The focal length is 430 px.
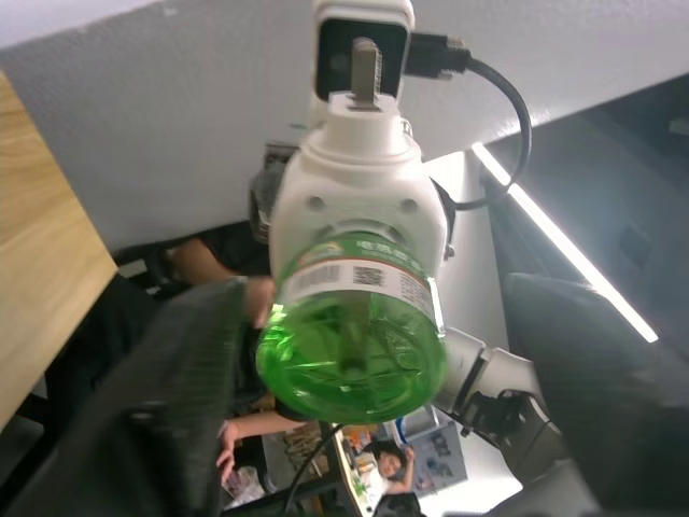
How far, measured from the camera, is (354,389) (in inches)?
4.40

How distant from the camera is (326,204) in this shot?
0.424 feet

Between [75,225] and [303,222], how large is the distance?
0.489m

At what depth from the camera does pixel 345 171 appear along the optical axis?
0.125m

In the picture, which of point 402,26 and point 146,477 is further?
point 402,26

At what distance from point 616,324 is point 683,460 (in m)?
0.024

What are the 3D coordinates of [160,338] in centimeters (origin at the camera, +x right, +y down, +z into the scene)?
(-3.1, 1.5, 7.3)

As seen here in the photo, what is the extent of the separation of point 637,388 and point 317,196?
3.61 inches

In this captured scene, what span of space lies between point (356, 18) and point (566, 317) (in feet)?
0.510

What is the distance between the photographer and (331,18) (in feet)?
0.597

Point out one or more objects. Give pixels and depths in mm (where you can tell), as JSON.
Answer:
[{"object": "white heater", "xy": [357, 200], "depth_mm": 128}, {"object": "bottle", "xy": [355, 339]}]

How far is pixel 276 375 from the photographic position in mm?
109

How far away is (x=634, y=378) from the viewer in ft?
0.204

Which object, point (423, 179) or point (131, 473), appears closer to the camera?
point (131, 473)

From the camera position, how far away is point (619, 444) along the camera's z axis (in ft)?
0.202

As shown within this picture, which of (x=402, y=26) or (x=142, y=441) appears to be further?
(x=402, y=26)

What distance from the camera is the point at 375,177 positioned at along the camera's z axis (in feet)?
0.410

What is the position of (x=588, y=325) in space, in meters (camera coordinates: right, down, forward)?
(0.044, 0.013, 0.075)
